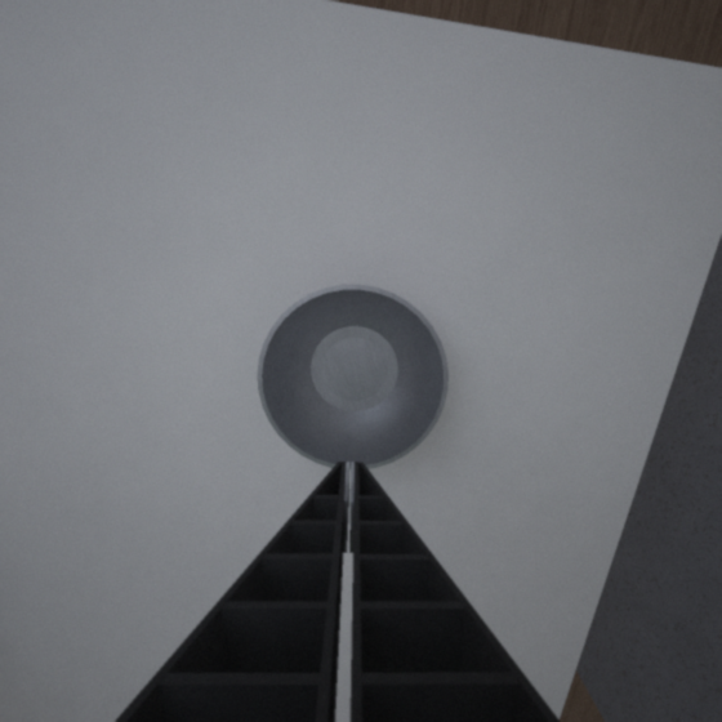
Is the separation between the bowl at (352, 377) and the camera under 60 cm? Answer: yes
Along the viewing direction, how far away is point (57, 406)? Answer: 26.7 cm
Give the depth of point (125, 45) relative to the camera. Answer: 22.1 cm
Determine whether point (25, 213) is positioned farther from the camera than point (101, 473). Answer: no
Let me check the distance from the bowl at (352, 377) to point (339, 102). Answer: 18.2 cm
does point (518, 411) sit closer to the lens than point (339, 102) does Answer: no
